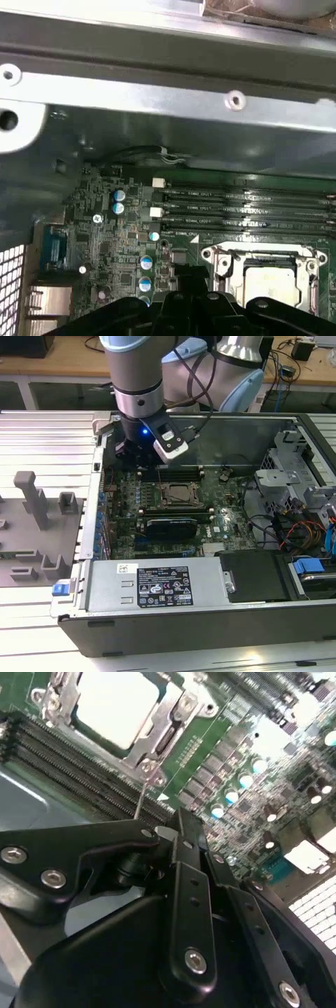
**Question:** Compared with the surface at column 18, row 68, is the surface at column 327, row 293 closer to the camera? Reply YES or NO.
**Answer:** NO

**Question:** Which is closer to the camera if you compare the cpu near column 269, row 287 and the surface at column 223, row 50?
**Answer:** The surface at column 223, row 50

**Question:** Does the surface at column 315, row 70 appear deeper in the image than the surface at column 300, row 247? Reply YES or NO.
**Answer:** NO

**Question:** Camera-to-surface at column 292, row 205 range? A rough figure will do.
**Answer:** 219 mm

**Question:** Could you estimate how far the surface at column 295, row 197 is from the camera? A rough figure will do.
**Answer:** 220 mm

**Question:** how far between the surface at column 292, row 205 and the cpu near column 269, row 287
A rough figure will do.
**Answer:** 65 mm

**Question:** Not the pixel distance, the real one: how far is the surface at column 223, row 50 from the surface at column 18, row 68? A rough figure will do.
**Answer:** 45 mm

